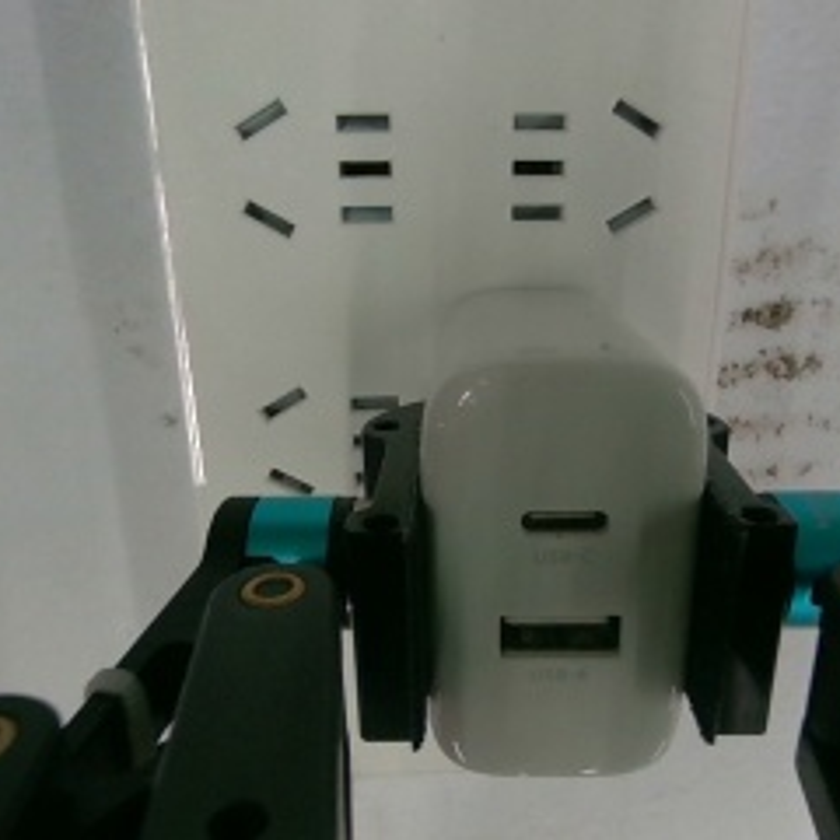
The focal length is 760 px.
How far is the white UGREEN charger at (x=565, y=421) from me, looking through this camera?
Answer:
8.0 cm
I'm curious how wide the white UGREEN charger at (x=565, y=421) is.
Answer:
2.9 cm
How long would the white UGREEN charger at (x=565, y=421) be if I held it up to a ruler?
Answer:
6.8 cm
